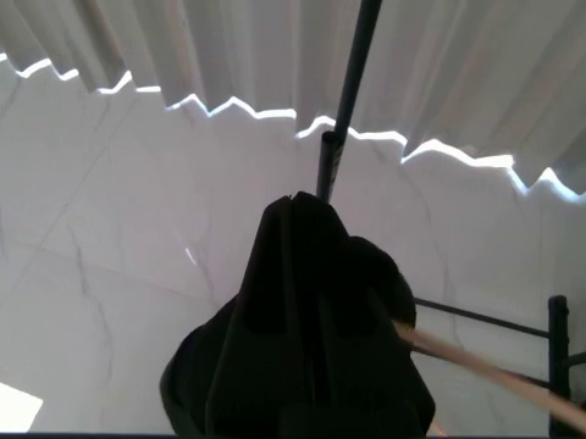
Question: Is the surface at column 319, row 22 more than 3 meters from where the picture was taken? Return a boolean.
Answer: false

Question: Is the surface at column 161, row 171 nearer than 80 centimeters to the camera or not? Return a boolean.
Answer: false

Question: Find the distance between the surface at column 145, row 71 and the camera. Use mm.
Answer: 1467

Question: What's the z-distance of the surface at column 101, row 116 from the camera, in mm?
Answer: 1502

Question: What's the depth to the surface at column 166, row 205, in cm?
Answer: 134.2

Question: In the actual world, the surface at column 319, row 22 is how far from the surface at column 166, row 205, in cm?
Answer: 75.2

